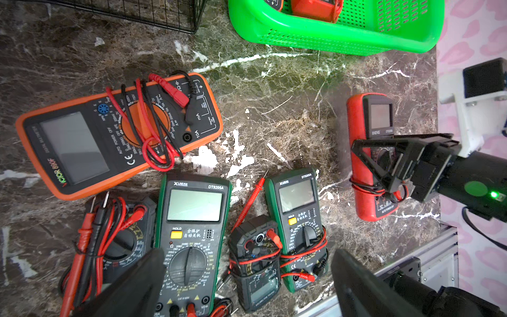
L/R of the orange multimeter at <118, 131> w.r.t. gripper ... left
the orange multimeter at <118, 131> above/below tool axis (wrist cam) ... up 3 centimeters
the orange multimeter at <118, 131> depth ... 17 centimeters
